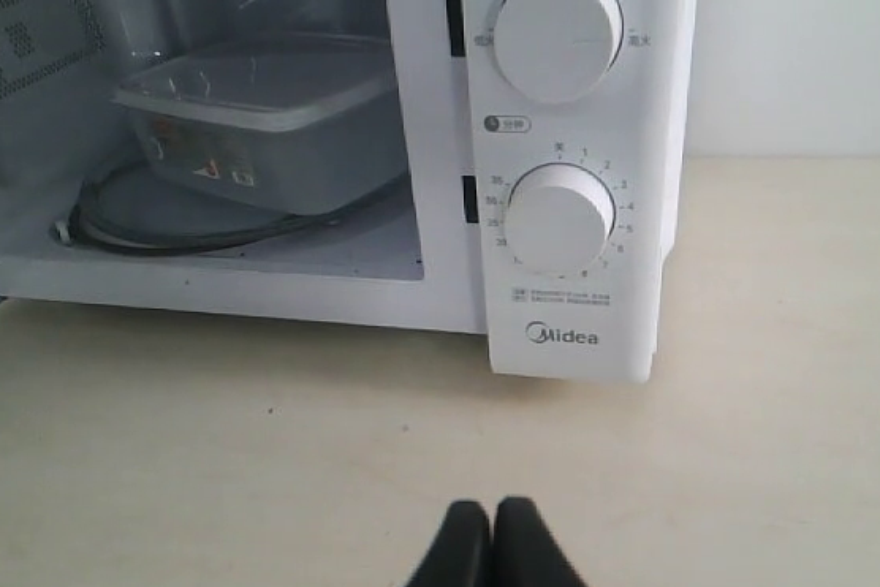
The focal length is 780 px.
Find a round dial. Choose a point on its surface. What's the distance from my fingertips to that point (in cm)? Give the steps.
Where the fingertips would meet: at (492, 554), depth ≈ 12.0 cm
Round dial: at (556, 46), depth ≈ 28.3 cm
Forward = object depth − fingertip depth = 28.3 − 12.0 = 16.3 cm
Right of the fingertips ≈ 2.2 cm
Down from the fingertips ≈ -14.1 cm
Straight-line distance = √(forward² + right² + down²) = √(16.3² + 2.2² + (-14.1)²) = 21.7 cm
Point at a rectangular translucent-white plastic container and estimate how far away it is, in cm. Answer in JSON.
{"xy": [282, 122], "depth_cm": 41.3}
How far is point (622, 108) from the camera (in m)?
0.301
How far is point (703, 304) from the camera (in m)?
0.473
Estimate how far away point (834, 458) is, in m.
0.363
